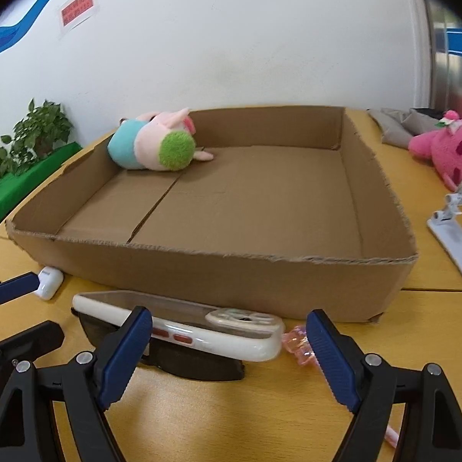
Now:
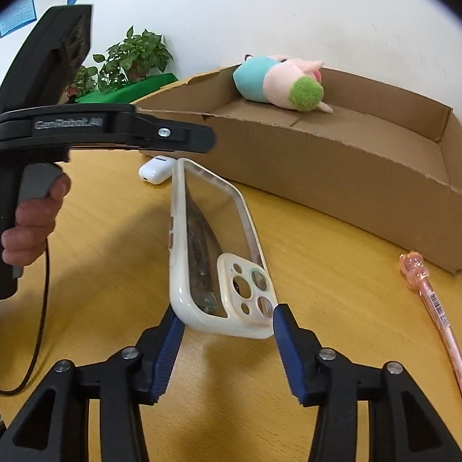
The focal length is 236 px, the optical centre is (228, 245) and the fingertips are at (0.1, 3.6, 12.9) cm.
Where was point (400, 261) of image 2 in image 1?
[284, 342]
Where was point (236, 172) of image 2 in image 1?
[111, 280]
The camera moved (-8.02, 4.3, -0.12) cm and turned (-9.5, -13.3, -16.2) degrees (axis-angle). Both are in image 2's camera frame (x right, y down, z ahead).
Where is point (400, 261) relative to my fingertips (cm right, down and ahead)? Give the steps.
Match in image 1: (284, 342)
Lens distortion: too large to triangulate
Estimated depth ~ 15.0 cm
Right of the camera ~ 13.7 cm
Down from the camera ~ 1.3 cm
Offset = (right, down, depth) - fingertips = (13.7, 1.3, 15.0) - (0.1, 3.6, 12.9) = (13.6, -2.3, 2.1) cm
Between the fingers? no
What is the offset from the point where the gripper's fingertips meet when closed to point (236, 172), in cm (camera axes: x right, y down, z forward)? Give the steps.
Match in image 1: (111, 280)
Lens distortion: too large to triangulate
Estimated depth ~ 23.0 cm
Right of the camera ~ 0.8 cm
Down from the camera ~ -7.3 cm
Offset = (right, down, depth) - fingertips = (0.8, -7.3, 23.0) - (0.1, 3.6, 12.9) = (0.7, -10.9, 10.1) cm
Between the fingers? no
